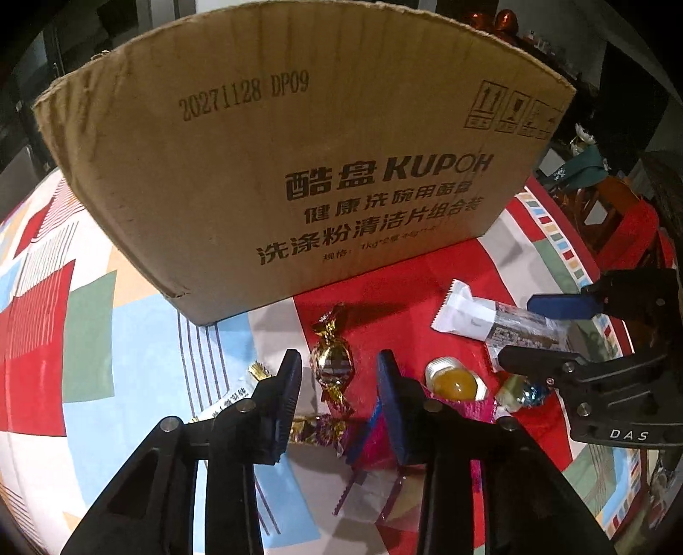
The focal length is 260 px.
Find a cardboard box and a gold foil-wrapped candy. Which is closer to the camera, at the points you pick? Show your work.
Cardboard box: pixel (259, 155), depth ≈ 6.6 cm
Gold foil-wrapped candy: pixel (333, 369), depth ≈ 12.7 cm
Comparison: 6.6 < 12.7
Closer to the camera: cardboard box
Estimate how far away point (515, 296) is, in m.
0.17
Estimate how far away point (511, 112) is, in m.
0.08
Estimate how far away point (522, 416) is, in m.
0.13
